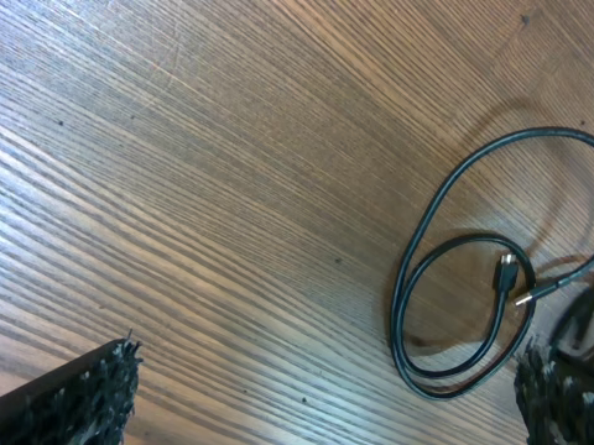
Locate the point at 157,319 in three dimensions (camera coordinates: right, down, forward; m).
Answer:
(-0.081, 0.057, 0.244)

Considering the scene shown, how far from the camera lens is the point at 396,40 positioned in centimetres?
21.5

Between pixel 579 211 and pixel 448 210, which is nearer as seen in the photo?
pixel 448 210

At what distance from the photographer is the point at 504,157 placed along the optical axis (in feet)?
0.819

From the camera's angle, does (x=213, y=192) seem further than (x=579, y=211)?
No

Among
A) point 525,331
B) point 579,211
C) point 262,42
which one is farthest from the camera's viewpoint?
point 525,331

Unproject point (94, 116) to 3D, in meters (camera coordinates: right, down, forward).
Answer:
(-0.097, -0.051, 0.202)

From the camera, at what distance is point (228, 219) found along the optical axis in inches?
9.08

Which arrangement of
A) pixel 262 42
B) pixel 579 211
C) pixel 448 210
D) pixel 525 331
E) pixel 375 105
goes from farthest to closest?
pixel 525 331
pixel 579 211
pixel 448 210
pixel 375 105
pixel 262 42

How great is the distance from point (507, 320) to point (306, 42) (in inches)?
9.74

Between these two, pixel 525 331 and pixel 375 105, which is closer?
pixel 375 105

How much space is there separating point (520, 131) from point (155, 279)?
0.240 metres

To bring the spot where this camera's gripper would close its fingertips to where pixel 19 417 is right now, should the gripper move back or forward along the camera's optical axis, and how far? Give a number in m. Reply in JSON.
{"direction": "back", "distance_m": 0.030}

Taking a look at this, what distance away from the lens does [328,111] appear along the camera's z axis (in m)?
0.221

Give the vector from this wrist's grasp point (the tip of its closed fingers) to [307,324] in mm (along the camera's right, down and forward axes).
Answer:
(0, 33, 169)

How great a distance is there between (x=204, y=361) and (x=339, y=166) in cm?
14.9

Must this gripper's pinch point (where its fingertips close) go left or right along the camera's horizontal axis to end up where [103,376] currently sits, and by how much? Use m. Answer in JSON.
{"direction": "left", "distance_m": 0.047}

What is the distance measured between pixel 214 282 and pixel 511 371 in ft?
0.829

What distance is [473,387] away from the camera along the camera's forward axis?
309 millimetres

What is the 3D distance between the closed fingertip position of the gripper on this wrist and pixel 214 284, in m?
0.158

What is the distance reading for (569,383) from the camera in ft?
0.237

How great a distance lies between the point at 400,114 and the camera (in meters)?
0.228

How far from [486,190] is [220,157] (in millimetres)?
170

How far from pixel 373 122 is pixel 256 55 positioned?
7.3 cm

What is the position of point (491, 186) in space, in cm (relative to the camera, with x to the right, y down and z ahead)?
(12.9, -2.4, 25.5)

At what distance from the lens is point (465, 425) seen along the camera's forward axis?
0.326m

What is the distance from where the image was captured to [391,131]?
0.757 ft
